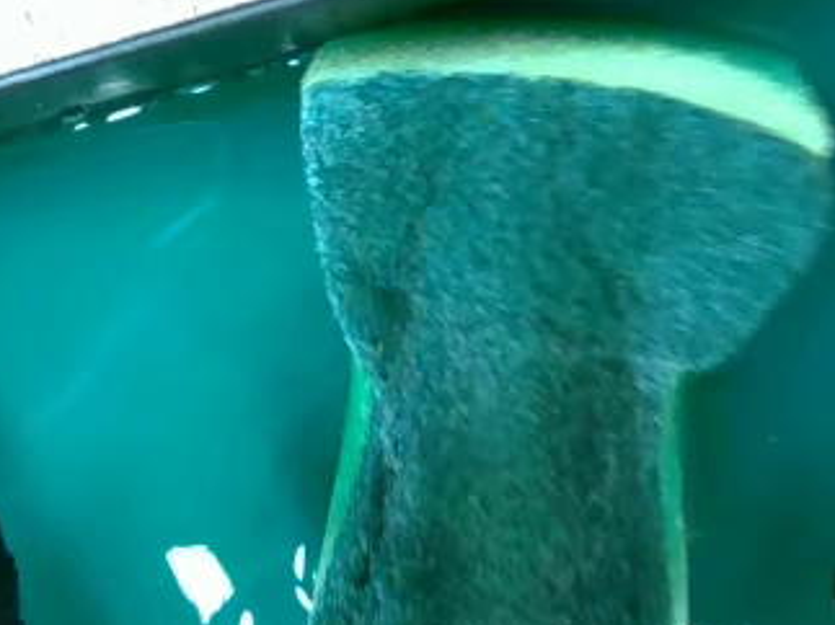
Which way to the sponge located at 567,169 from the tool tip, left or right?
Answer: right
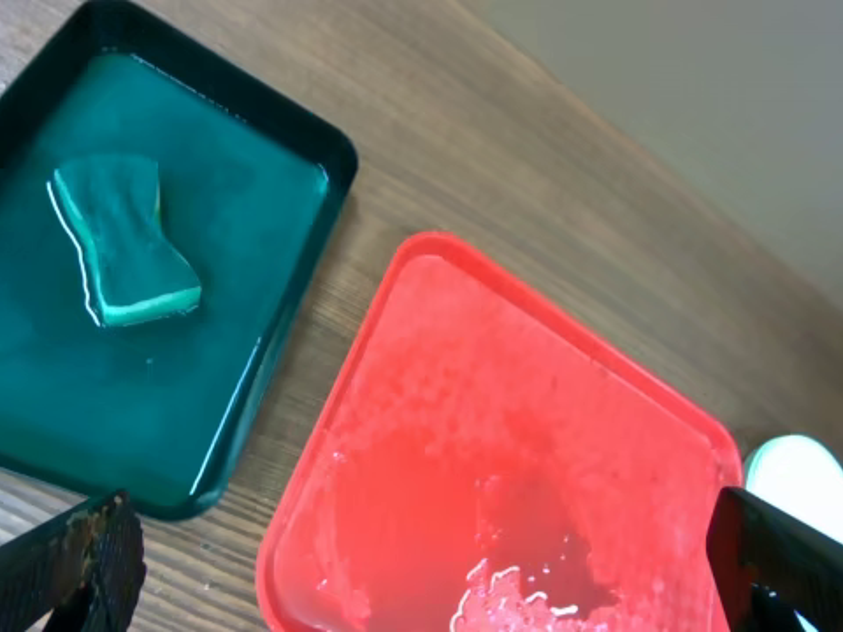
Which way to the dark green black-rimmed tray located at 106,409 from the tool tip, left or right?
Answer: left
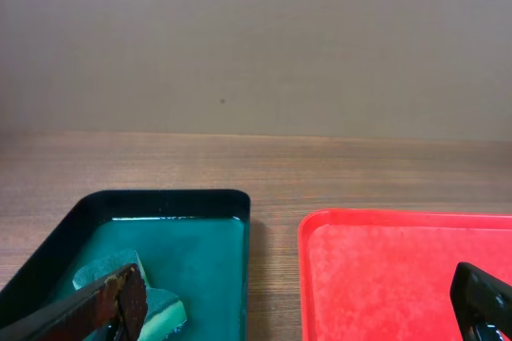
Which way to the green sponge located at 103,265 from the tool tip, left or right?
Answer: left
